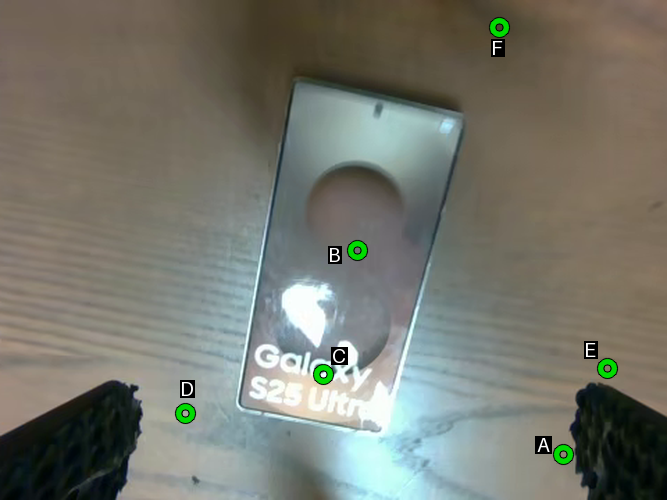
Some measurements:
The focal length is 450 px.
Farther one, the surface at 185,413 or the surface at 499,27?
That would be the surface at 185,413.

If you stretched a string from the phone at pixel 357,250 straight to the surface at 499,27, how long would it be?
Roughly 11.5 cm in a straight line.

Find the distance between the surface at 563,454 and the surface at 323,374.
Around 14.6 cm, point to point.

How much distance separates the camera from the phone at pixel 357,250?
It's about 21.0 cm away.

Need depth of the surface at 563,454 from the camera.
About 24.4 cm.

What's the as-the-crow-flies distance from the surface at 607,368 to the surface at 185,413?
My estimate is 22.4 cm.

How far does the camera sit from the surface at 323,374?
Looks like 22.3 cm.

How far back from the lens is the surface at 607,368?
About 22.9 cm.

